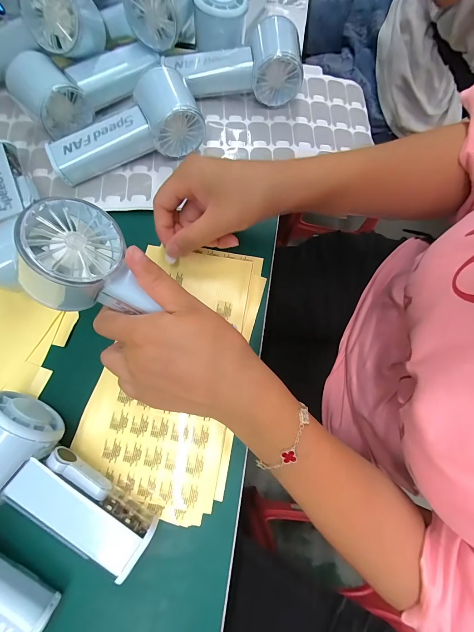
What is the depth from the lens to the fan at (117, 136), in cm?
27.9
